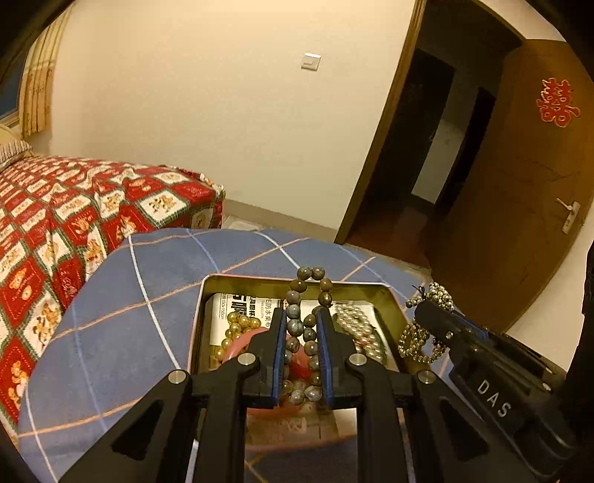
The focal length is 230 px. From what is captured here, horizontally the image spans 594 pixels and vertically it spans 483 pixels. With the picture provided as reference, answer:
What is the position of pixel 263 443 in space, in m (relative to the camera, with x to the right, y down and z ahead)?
(-0.027, 0.142, 0.129)

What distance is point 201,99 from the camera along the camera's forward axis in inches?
39.74

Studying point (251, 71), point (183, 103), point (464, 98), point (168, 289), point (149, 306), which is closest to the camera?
point (149, 306)

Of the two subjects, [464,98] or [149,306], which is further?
[464,98]

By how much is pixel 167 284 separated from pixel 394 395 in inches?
9.22

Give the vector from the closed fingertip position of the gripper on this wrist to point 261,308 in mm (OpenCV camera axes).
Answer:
(-38, 19, 98)

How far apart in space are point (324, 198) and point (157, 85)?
4.413ft

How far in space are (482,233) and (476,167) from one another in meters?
0.51

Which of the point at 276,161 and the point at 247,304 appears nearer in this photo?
the point at 247,304

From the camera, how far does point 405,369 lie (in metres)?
0.19

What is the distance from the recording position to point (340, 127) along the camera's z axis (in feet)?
3.51

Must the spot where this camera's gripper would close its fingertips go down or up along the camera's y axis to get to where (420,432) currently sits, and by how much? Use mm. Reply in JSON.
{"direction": "down", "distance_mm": 19}

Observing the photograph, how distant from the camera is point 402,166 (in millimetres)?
2562

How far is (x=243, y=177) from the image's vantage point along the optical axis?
129.8cm

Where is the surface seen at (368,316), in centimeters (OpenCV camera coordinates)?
(8.2, 7.1, 25.4)

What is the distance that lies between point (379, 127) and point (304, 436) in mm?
1296

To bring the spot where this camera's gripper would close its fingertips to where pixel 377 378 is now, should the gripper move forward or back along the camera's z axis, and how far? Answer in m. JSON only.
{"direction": "back", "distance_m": 0.064}

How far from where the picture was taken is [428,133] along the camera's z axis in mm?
2238

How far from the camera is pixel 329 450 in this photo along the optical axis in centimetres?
13.3

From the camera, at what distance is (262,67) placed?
89.8 cm

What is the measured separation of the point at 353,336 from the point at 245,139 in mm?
1272

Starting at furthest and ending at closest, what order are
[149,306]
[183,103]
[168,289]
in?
1. [183,103]
2. [168,289]
3. [149,306]

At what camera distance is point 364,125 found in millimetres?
1045

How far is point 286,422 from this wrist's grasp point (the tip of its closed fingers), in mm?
100

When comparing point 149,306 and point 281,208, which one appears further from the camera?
point 281,208

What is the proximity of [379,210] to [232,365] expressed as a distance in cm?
237.5

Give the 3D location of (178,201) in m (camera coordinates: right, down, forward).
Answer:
(-0.219, -0.098, 0.367)
